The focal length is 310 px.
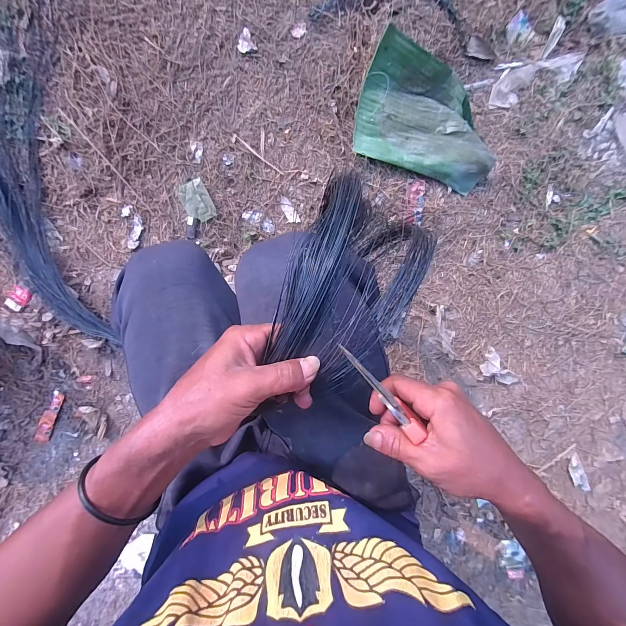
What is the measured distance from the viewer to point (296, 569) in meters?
0.223

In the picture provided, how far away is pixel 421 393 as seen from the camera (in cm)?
25.6

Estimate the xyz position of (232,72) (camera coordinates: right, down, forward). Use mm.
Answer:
(-147, -439, 571)

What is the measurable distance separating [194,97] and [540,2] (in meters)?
0.706

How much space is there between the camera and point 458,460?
22.6 cm

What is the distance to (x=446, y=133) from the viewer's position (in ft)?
1.997

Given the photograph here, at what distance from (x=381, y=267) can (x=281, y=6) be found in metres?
0.501

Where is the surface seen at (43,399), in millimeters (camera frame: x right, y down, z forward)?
(-545, 175, 634)

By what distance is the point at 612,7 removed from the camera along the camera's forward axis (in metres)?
0.638

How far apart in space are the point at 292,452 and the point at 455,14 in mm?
813

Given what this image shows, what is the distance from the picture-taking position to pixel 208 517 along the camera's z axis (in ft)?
0.957

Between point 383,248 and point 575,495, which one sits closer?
point 383,248

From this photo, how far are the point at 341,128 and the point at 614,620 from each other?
2.336 feet

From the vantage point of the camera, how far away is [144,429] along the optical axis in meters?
0.212

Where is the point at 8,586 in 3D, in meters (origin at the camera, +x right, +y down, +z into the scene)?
(-0.215, 0.193, 0.222)

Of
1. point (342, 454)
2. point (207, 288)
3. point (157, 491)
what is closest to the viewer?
point (157, 491)

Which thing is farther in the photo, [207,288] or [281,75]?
[281,75]

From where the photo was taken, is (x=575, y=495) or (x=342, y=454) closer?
(x=342, y=454)

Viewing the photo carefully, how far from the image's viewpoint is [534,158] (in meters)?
0.647

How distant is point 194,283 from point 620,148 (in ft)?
2.997

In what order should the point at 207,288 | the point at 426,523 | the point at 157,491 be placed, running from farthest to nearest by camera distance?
the point at 426,523 → the point at 207,288 → the point at 157,491

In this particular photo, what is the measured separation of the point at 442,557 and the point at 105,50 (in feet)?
4.111

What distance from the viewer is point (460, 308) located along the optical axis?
0.658 metres
